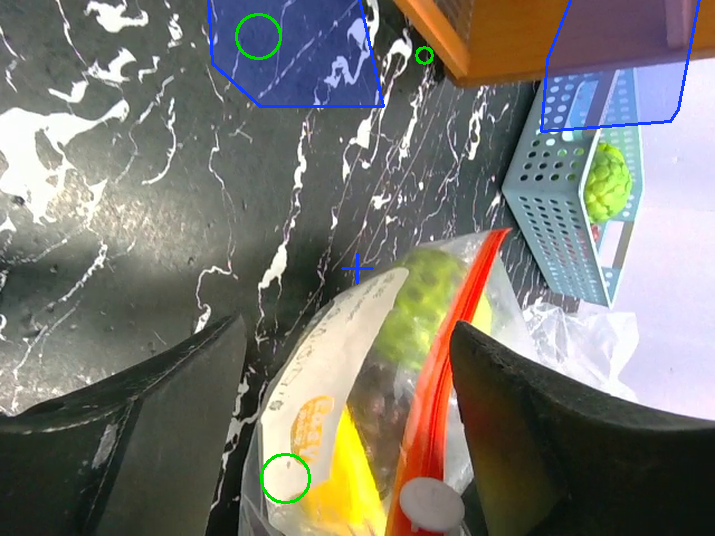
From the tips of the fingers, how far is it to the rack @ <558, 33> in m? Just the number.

0.269

